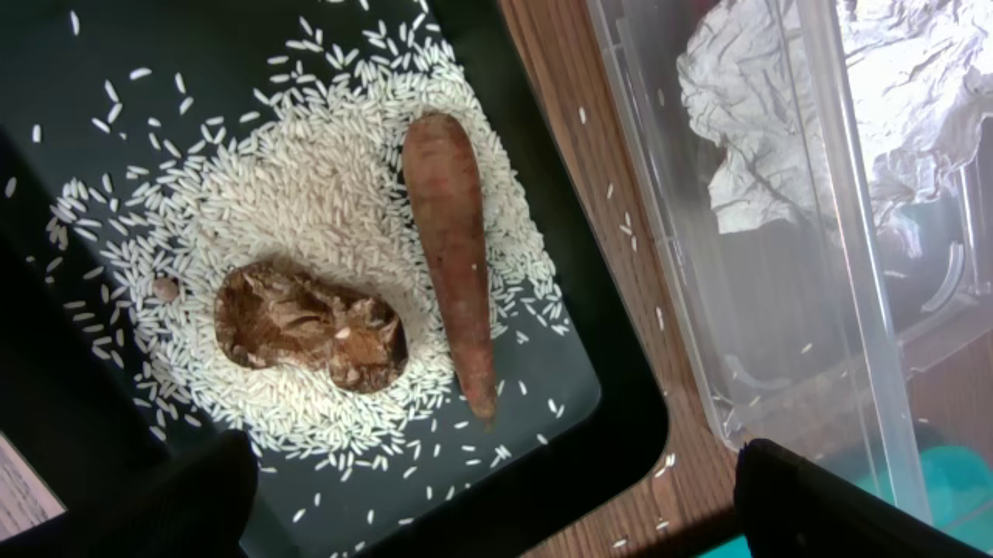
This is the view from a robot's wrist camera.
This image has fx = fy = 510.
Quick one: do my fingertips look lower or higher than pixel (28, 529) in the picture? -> The fingertips are higher in the picture.
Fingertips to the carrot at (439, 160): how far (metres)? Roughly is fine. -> The carrot is 0.11 meters away.
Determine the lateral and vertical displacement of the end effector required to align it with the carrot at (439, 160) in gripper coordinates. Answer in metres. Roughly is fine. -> The gripper should go 0.02 meters to the left and 0.03 meters up.
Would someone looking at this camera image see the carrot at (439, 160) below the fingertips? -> No.
